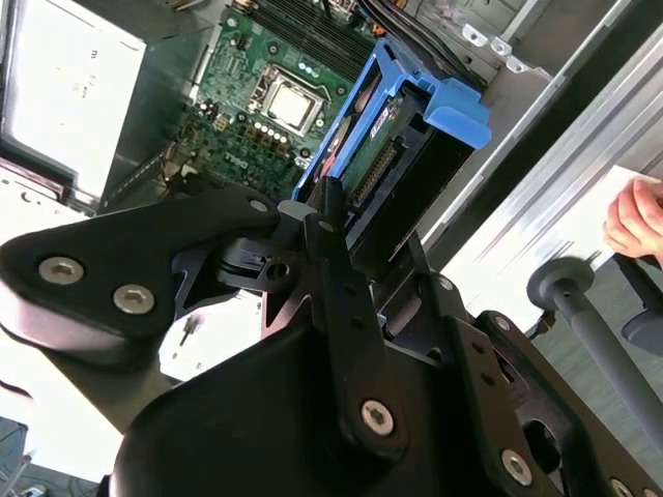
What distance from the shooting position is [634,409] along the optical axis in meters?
0.439

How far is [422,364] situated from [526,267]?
19.25 inches

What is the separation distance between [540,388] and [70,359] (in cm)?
10.1

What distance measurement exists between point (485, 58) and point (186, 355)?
0.570 m

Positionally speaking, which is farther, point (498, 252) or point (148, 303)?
point (498, 252)

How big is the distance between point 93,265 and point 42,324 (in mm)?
12

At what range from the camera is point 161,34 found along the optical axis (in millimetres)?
288

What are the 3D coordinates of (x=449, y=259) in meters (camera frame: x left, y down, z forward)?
(-0.091, 0.010, 0.314)

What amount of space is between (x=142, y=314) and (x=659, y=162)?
0.549 meters

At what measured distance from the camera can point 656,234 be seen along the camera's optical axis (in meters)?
0.416

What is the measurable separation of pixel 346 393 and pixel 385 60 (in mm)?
135

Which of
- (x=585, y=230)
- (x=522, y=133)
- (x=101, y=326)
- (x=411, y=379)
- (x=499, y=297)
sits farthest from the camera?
(x=499, y=297)

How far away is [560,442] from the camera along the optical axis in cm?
9.2

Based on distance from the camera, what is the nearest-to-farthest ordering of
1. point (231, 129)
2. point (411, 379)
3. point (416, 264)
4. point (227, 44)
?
point (411, 379), point (416, 264), point (227, 44), point (231, 129)

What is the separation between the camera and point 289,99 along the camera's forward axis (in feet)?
1.328

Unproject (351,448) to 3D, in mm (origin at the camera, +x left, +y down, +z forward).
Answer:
(-3, 30, 60)

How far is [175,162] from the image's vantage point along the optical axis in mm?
441

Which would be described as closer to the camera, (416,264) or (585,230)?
(416,264)

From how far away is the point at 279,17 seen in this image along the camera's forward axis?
36.8cm

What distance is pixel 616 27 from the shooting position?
0.753 feet

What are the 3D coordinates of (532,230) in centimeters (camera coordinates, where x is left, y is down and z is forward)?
(-24.5, -1.9, 49.3)

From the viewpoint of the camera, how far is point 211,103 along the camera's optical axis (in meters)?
0.413

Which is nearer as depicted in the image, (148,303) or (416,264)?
(148,303)
